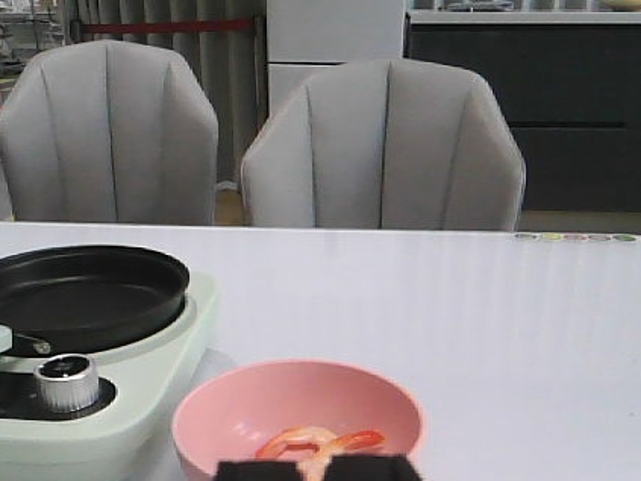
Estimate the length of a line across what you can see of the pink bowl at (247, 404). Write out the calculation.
Physical size ≈ 13.3 cm
Opposite edges: (174, 438), (410, 394)
Size in the image = √((410 − 174)² + (438 − 394)²) = 240 px
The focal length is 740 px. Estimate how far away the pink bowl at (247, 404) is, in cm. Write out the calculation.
Depth = focal length × physical size / size in the image = 740 × 13.3 / 240 = 41.0 cm
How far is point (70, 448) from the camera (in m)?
0.377
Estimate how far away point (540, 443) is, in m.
0.481
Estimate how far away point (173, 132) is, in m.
1.734
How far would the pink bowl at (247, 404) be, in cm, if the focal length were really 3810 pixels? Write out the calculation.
Depth = focal length × physical size / size in the image = 3810 × 13.3 / 240 = 211.1 cm
